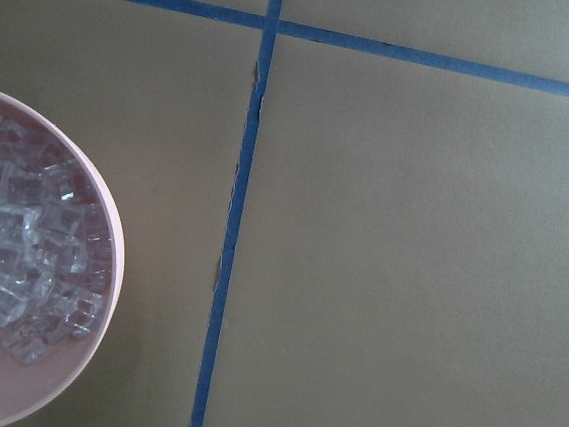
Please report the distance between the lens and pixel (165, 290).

36.7 centimeters.

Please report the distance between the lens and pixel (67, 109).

35.6 centimeters.

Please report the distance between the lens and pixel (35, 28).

35.3 centimeters.

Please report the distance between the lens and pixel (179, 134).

36.0 centimeters.

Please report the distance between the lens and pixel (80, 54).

35.5 centimeters.

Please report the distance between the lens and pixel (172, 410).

37.2 centimeters.

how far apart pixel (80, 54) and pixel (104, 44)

1.9 centimeters.

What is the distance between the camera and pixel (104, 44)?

35.5 centimeters.

